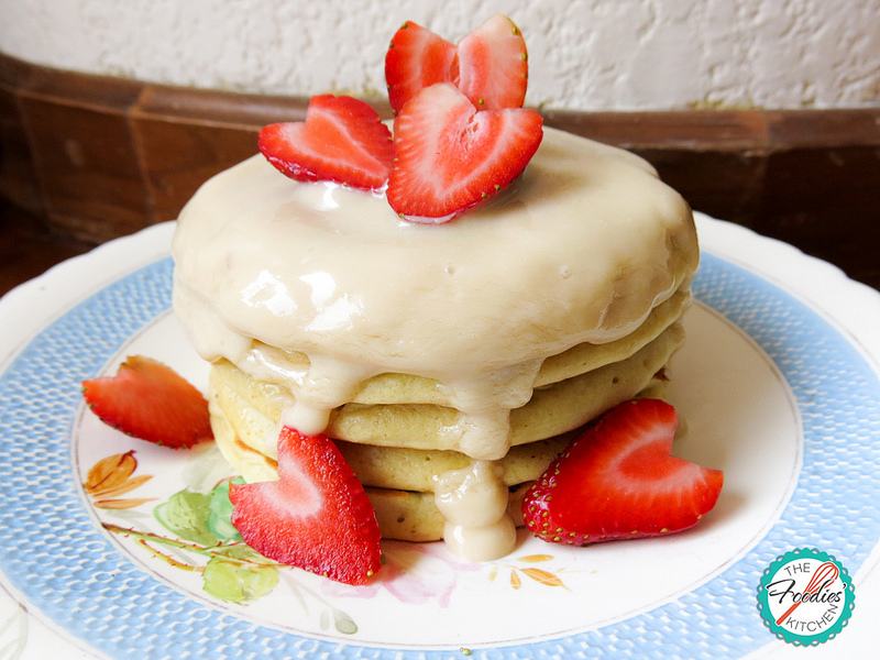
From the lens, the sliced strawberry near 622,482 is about 10.4 inches away.
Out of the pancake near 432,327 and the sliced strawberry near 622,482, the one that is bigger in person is the pancake.
